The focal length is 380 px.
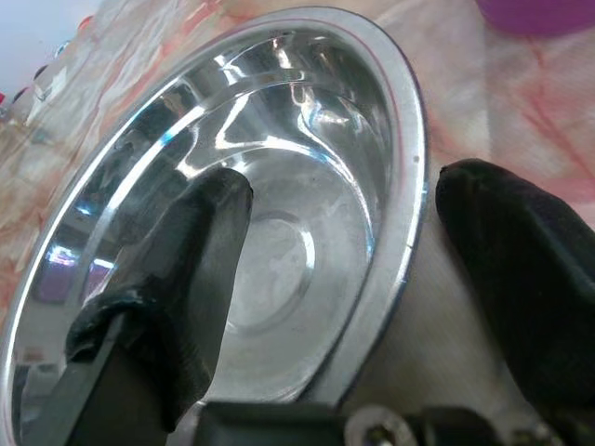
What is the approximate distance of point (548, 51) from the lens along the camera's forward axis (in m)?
0.115

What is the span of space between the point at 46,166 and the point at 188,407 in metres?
0.388

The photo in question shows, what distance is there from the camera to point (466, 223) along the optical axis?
3.33 inches

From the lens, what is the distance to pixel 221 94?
0.160 metres

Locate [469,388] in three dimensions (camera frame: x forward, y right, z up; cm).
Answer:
(8.1, 3.7, -3.7)

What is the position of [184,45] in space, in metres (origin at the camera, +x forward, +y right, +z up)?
(0.317, -0.095, 0.145)

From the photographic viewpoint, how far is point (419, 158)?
75 mm

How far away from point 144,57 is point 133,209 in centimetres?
25.1

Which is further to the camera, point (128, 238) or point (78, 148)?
point (78, 148)

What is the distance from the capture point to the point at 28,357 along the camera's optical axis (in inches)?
5.38

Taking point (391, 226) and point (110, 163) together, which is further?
point (110, 163)

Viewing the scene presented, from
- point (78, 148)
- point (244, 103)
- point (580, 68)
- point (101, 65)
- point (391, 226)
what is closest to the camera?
point (391, 226)

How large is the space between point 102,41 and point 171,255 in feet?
1.826

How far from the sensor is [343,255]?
0.120 metres

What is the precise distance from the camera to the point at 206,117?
0.547 feet

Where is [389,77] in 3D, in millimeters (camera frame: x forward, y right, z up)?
(90, 22, 34)

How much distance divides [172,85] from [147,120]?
2.1 cm

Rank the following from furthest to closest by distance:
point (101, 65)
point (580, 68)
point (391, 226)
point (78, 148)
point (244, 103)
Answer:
point (101, 65)
point (78, 148)
point (244, 103)
point (580, 68)
point (391, 226)

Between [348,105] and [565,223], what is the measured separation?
76 mm

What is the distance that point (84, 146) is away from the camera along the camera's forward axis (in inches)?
13.35

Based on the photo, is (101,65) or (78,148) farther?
(101,65)

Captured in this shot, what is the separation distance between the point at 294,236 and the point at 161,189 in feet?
0.269

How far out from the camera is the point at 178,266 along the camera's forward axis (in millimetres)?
61
